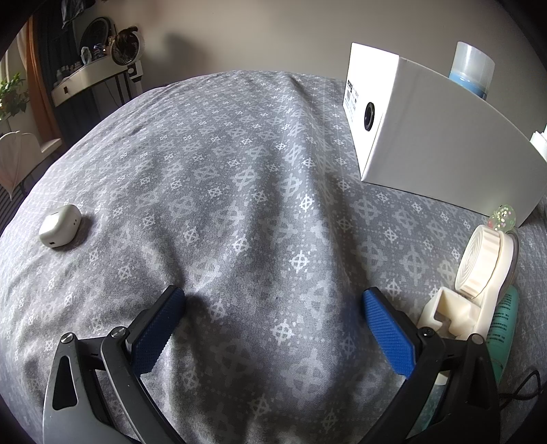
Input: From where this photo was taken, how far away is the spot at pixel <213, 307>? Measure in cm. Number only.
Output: 9.9
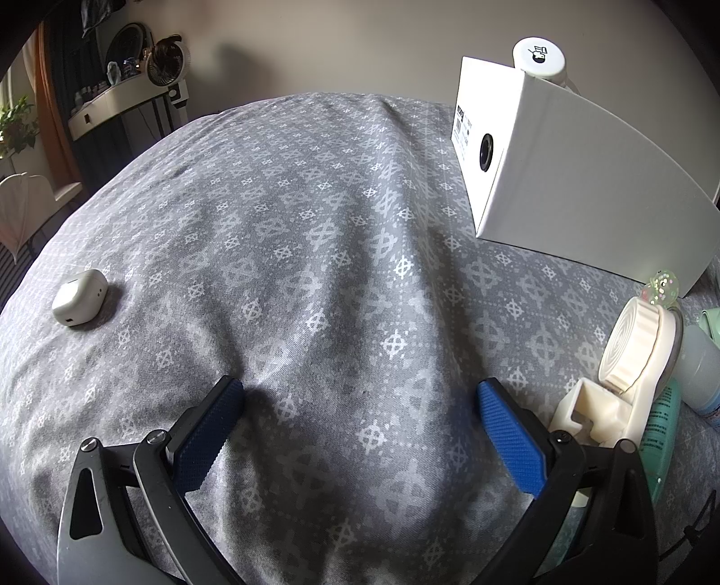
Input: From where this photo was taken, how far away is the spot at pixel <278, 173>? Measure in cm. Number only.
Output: 21.4
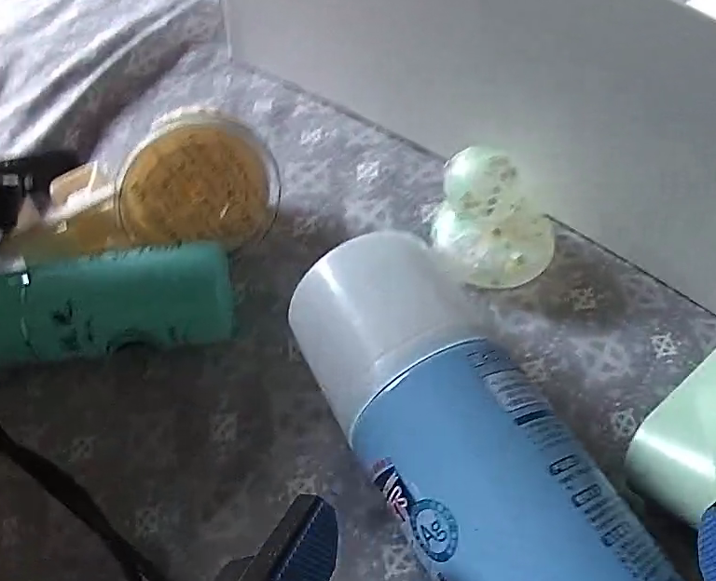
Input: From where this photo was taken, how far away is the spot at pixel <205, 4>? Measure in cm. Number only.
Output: 33.7
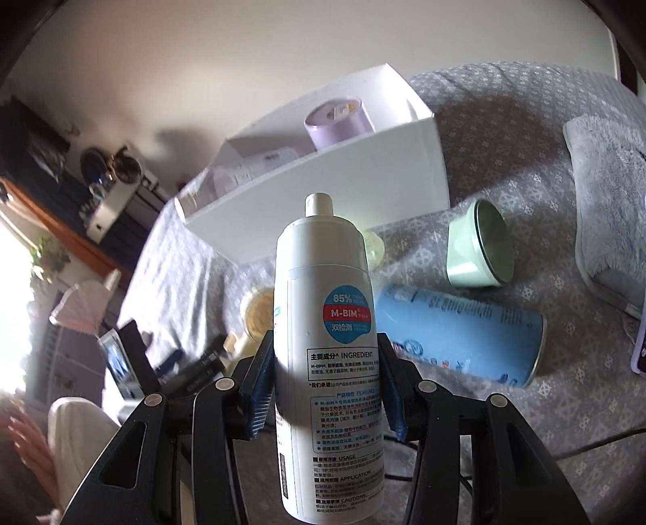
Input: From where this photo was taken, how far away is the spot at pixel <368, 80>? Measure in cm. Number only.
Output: 27.0
